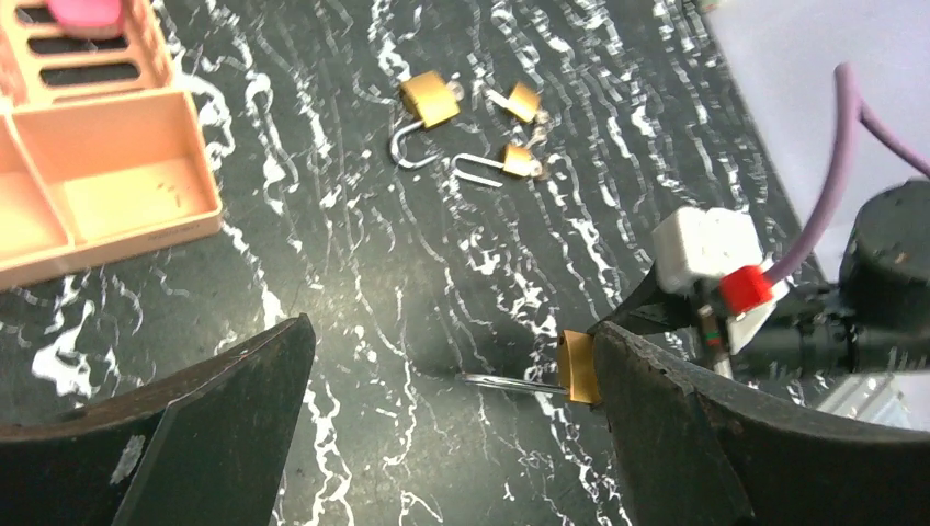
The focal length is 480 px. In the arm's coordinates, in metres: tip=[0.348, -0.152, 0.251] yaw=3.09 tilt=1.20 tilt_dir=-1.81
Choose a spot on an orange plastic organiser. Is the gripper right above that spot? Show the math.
Orange plastic organiser: at (110, 186)
Going straight down, the gripper lands at: (313, 367)
Error right in the image ≈ -0.146 m
Error up in the image ≈ 0.116 m
Image right, in the arm's axes = (cos(yaw), sin(yaw)) = (cos(3.09), sin(3.09)) = (-0.999, 0.052)
Image up, in the arm's axes = (-sin(yaw), cos(yaw)) = (-0.052, -0.999)
Move = error right × image right + error up × image up = -0.146 × (-0.999, 0.052) + 0.116 × (-0.052, -0.999) = (0.140, -0.123) m
Target = tip + move = (0.348, -0.152) + (0.140, -0.123) = (0.488, -0.275) m
Length of the move = √(0.140² + (-0.123)²) = 0.186 m
Lined up (within 0.02 m)? 0.186 ≥ 0.02, so no
